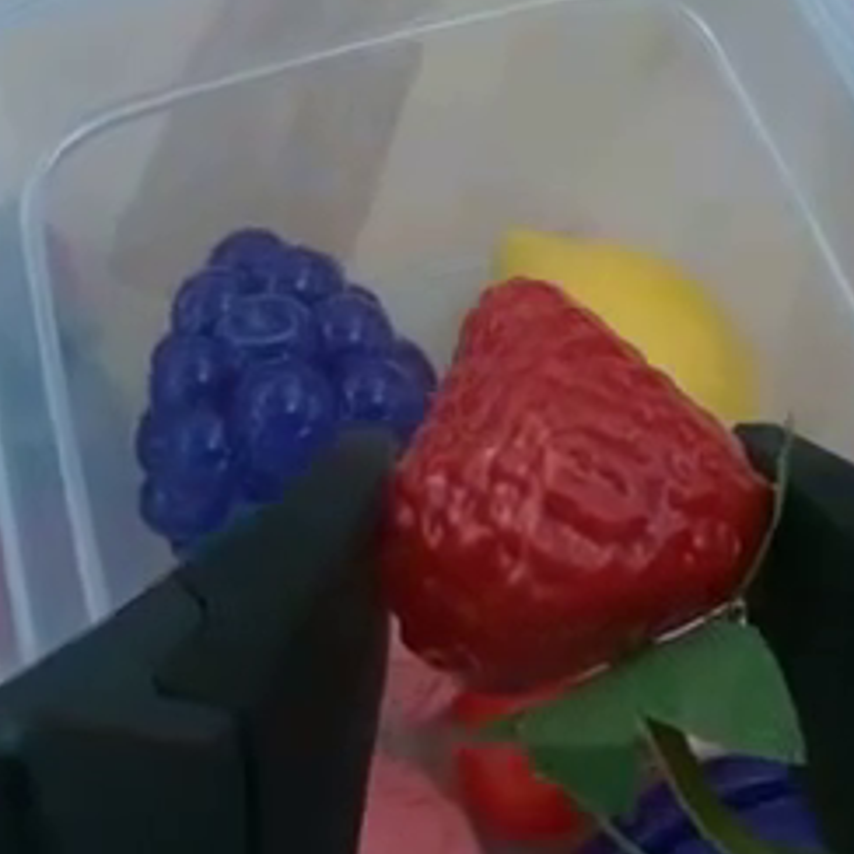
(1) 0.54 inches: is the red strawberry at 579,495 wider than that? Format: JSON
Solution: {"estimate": true}
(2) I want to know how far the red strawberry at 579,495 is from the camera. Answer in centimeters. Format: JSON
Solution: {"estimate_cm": 8.6}
